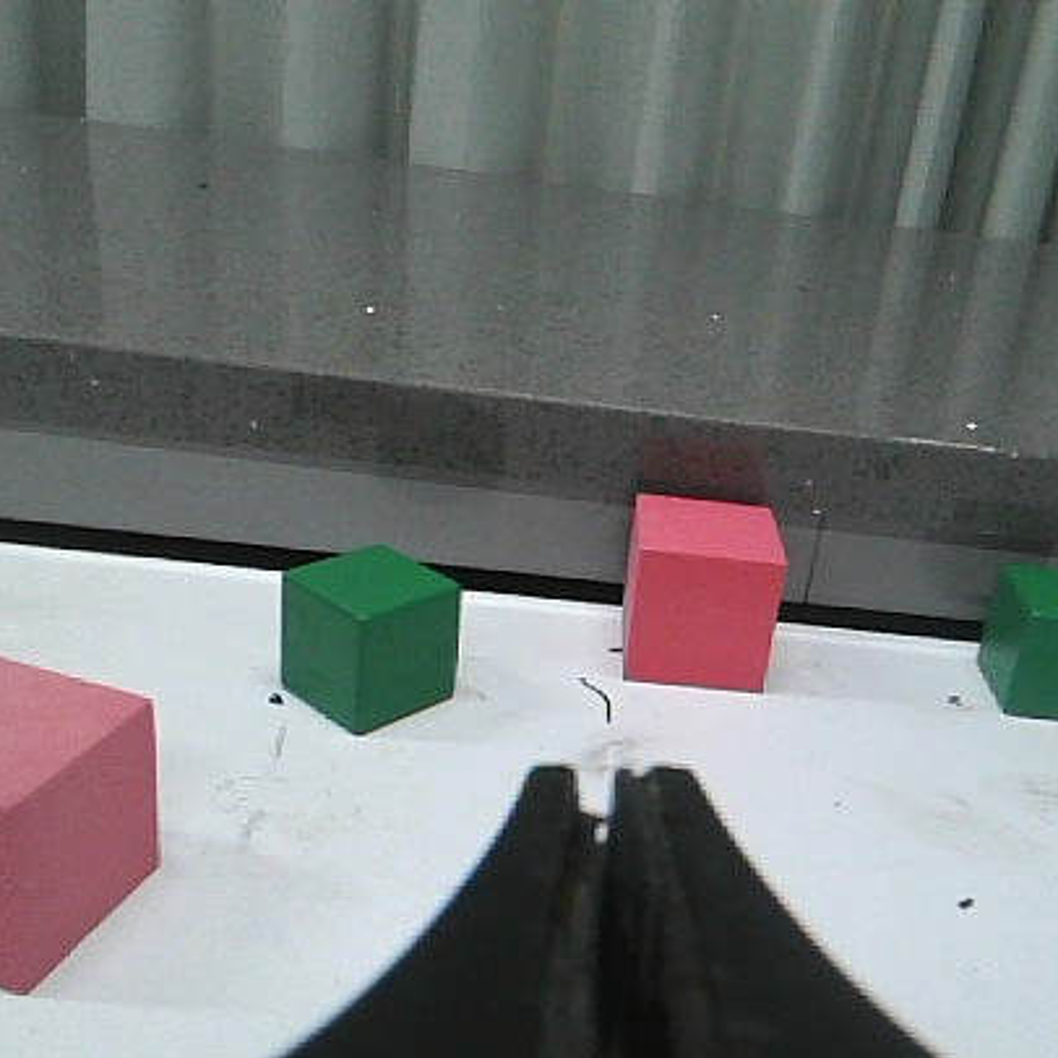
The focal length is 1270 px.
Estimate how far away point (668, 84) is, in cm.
108.6
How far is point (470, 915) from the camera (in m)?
0.09
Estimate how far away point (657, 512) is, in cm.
53.4
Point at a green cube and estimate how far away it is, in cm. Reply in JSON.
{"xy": [368, 634], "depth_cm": 44.9}
